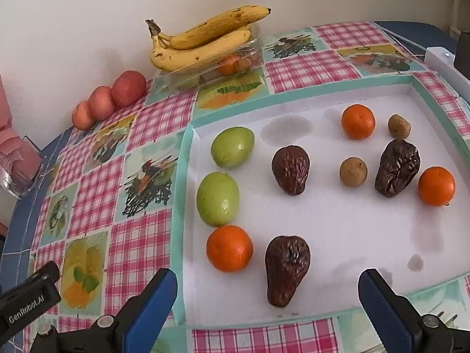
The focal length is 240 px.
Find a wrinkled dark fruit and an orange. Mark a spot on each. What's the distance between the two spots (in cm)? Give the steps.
Wrinkled dark fruit: pixel (287, 254), depth ≈ 16.5 cm
Orange: pixel (228, 244), depth ≈ 17.8 cm
Difference across the image ≈ 4.3 cm
Depth difference = 17.8 − 16.5 = 1.3 cm
Distance = √(difference across the image² + depth difference²) = √(4.3² + 1.3²) = 4.5 cm
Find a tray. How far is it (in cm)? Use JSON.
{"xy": [353, 230], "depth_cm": 18.9}
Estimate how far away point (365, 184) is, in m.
0.20
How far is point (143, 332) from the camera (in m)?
0.07
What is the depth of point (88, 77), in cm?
40.0
